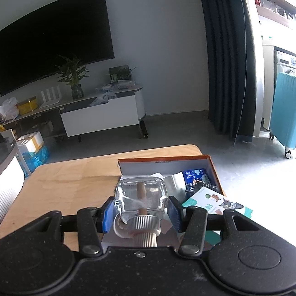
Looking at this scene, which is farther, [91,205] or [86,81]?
[86,81]

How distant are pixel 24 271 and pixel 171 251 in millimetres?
53

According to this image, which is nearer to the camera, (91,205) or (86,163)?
(91,205)

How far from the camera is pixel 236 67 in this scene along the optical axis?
944 mm

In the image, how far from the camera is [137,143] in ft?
4.340

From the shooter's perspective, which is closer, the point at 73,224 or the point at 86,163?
the point at 73,224

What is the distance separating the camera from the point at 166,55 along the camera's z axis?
4.383ft

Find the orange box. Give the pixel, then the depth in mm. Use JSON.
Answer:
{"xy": [162, 165], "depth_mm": 388}

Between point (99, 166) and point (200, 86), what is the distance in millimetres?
1359

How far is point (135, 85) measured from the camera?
1.348 metres

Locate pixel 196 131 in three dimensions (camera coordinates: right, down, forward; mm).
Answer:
(407, -143, 1398)

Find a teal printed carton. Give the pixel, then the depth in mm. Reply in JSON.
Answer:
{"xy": [217, 203], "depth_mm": 213}

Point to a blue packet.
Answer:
(195, 176)

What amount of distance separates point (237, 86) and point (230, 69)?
0.132m

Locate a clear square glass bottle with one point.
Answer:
(142, 196)

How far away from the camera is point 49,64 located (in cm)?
120.3

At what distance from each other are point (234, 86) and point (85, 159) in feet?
3.451

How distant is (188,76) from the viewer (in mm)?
1435

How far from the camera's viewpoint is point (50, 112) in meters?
1.395

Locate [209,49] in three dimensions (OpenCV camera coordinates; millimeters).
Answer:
(522, -846, 1205)

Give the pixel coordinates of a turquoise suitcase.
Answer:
(292, 114)

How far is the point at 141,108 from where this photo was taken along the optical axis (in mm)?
1300
